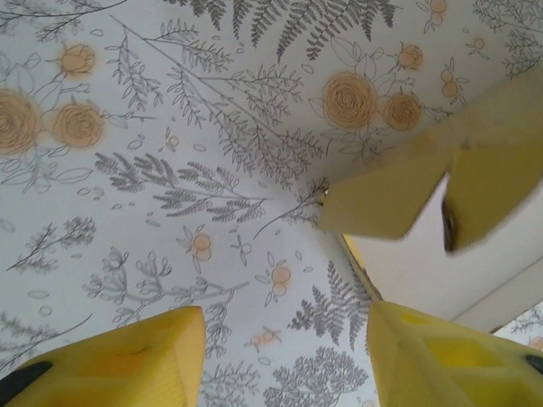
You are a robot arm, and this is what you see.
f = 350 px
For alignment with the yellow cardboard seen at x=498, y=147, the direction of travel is right.
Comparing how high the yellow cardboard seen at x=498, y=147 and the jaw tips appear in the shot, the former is higher.
